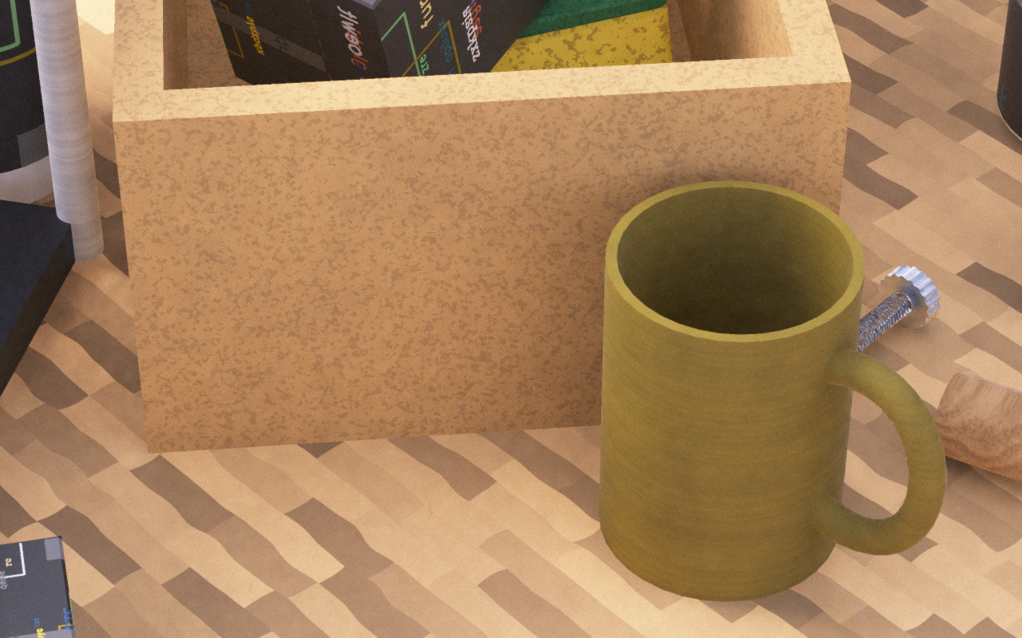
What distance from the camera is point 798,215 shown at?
31.61 inches

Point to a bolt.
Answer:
[900,304]

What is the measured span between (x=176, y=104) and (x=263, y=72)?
0.356 feet

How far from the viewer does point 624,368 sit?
78.1 centimetres

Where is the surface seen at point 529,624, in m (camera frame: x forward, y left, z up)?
(0.808, -0.005, -0.084)

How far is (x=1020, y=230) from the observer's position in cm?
94.3

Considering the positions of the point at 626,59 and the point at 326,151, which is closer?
the point at 326,151

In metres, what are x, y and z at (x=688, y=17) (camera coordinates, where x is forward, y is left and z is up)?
(1.013, -0.061, 0.104)

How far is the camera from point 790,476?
2.589 feet

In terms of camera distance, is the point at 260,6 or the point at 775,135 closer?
the point at 775,135

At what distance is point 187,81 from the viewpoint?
99.3 centimetres

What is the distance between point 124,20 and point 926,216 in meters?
0.278

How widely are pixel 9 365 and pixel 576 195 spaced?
18.9 centimetres

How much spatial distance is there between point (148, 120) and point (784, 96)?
0.566 feet

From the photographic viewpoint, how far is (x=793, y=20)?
0.822 meters

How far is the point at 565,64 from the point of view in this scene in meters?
0.925

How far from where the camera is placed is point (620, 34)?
92.2cm

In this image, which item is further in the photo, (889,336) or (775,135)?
(889,336)
